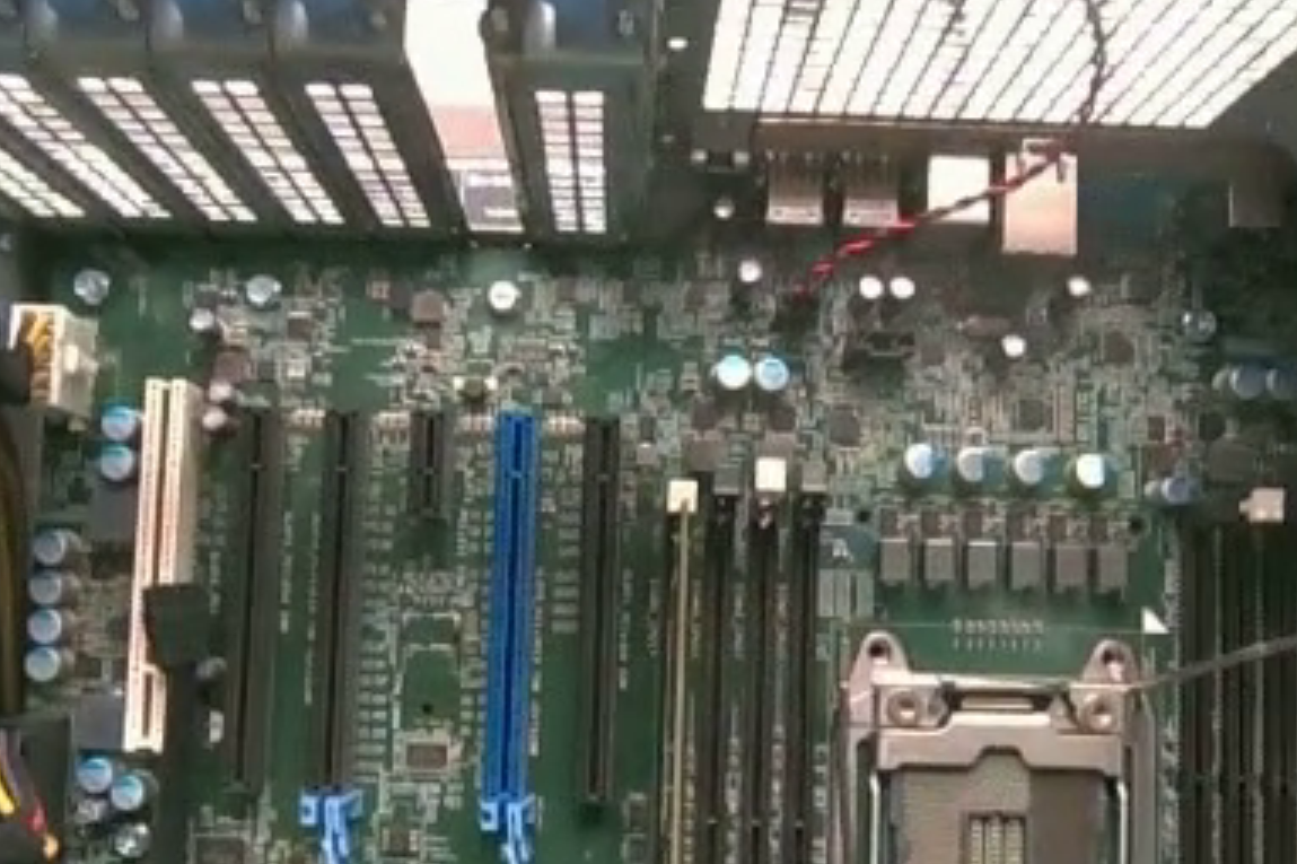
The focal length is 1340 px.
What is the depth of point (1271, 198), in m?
0.308
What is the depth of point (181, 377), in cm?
32.3
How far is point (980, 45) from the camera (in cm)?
25.6
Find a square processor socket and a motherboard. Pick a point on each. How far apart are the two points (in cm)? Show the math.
Square processor socket: pixel (1000, 801), depth ≈ 31.5 cm
Motherboard: pixel (706, 581), depth ≈ 31.8 cm
Difference in the image plane ≈ 8.7 cm
Depth difference = 31.8 − 31.5 = 0.3 cm
Distance = √(difference in the image plane² + depth difference²) = √(8.7² + 0.3²) = 8.7 cm
